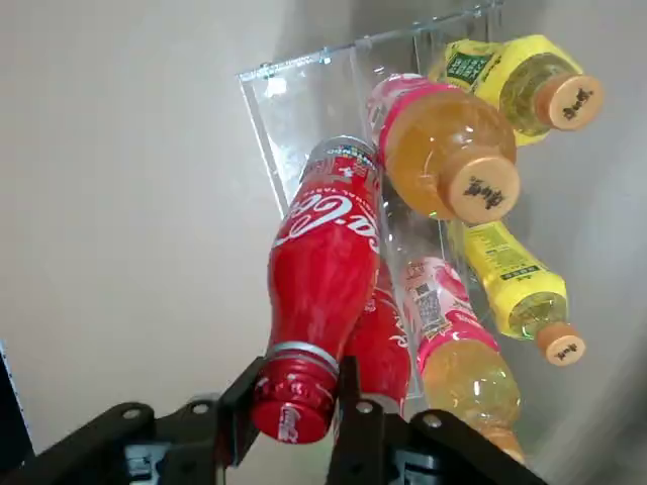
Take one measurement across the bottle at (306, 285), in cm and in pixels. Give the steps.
Physical span ≈ 4.2 cm
Edges: (268, 274), (364, 304)
Apparent span = √((364 - 268)² + (304 - 274)²) = 101 px
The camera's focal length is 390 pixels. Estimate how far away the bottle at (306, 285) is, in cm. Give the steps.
Depth = focal length × physical span / apparent span = 390 × 4.2 / 101 = 16.2 cm
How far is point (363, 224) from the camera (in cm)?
18.0
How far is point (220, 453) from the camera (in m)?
0.082
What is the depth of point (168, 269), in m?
0.522
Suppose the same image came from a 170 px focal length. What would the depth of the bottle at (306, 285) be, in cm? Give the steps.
Depth = focal length × physical span / apparent span = 170 × 4.2 / 101 = 7.1 cm
